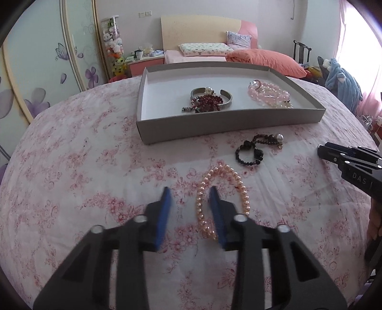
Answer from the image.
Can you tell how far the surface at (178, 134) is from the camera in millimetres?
around 161 millimetres
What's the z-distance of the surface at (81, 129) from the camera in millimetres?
around 190 millimetres
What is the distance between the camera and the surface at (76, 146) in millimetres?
around 168 millimetres
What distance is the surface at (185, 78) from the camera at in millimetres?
around 282 millimetres
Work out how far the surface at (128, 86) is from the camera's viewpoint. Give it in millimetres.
around 277 millimetres
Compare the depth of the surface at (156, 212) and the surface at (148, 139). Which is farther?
the surface at (148, 139)
